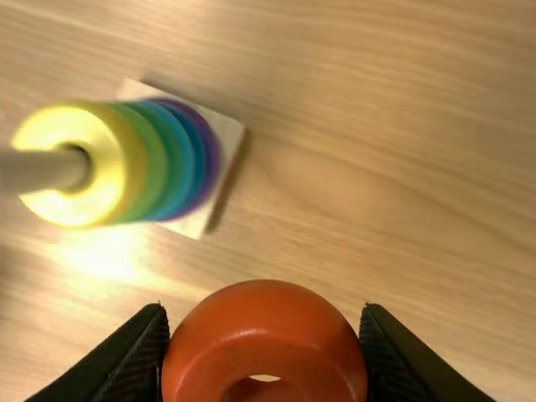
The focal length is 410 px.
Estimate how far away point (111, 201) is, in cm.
14.9
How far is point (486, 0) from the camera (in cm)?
26.6
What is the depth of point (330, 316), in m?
0.084
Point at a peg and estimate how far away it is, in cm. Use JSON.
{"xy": [26, 173], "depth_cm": 11.2}
